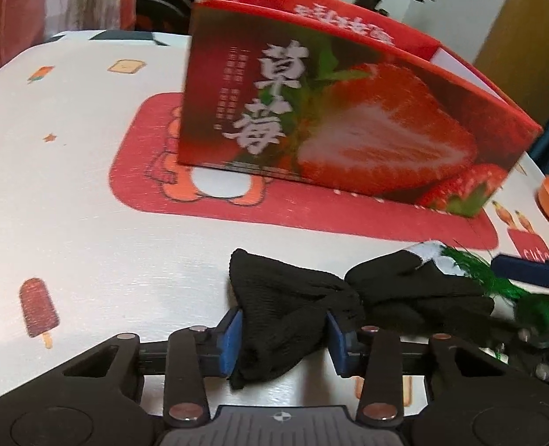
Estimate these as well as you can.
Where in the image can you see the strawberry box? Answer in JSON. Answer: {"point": [334, 124]}
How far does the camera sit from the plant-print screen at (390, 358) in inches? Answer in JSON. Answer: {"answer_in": null}
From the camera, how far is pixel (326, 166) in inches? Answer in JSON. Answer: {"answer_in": 9.9}
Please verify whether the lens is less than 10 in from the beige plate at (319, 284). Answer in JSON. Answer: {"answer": null}
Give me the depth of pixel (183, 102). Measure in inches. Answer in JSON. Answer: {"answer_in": 8.1}
